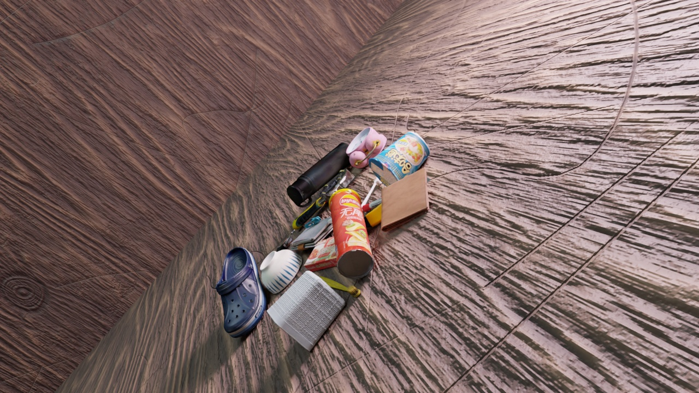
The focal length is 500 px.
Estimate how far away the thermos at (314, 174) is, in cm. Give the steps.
Edge pixels: (289, 197), (348, 144)
Physical size across the view ~ 22.9 cm
Size in the image = sqrt((348 - 289)**2 + (197 - 144)**2) = 79 px
Distance = focal length * physical size / size in the image = 500 * 22.9 / 79 = 144.9 cm
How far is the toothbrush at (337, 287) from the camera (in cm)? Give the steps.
Edge pixels: (319, 277), (360, 294)
Physical size across the view ~ 8.8 cm
Size in the image = sqrt((360 - 319)**2 + (294 - 277)**2) = 44 px
Distance = focal length * physical size / size in the image = 500 * 8.8 / 44 = 100.0 cm
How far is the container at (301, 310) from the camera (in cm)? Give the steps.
Edge pixels: (326, 283), (286, 332)
Physical size across the view ~ 11.8 cm
Size in the image = sqrt((326 - 286)**2 + (332 - 283)**2) = 63 px
Distance = focal length * physical size / size in the image = 500 * 11.8 / 63 = 93.7 cm
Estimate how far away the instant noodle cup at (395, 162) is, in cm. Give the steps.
Edge pixels: (376, 177), (425, 141)
Physical size across the view ~ 13.0 cm
Size in the image = sqrt((425 - 376)**2 + (177 - 141)**2) = 61 px
Distance = focal length * physical size / size in the image = 500 * 13.0 / 61 = 106.6 cm
